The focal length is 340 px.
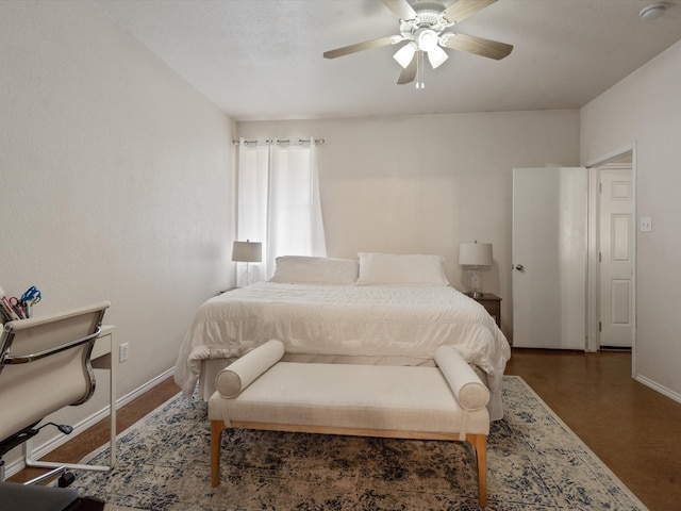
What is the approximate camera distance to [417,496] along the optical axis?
1.53 meters

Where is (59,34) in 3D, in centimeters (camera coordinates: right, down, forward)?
(-159, -125, 192)

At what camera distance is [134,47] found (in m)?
2.51

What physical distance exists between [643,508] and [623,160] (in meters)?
3.60

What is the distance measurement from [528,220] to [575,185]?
1.98 feet

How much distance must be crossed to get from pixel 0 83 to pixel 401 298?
256cm

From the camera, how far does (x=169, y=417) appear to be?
7.39ft

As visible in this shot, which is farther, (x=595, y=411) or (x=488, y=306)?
(x=488, y=306)

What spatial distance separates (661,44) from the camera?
2.56m

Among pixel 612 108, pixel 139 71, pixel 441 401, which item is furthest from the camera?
pixel 612 108

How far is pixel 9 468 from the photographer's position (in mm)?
1661

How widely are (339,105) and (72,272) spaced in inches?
115

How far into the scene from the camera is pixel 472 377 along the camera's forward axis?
62.3 inches

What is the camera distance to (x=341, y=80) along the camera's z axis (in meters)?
3.16

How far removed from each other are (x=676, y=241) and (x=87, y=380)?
388 centimetres

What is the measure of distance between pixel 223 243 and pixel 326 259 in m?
1.30

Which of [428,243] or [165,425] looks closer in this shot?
[165,425]

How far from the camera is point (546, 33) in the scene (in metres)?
2.43

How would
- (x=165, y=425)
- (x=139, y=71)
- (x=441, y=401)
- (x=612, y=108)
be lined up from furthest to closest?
(x=612, y=108)
(x=139, y=71)
(x=165, y=425)
(x=441, y=401)

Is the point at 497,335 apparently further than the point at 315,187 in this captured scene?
No

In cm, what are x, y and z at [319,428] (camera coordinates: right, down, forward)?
(-10, 81, 160)

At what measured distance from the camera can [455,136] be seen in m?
3.98

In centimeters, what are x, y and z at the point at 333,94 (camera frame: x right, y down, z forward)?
(-7, -164, 346)
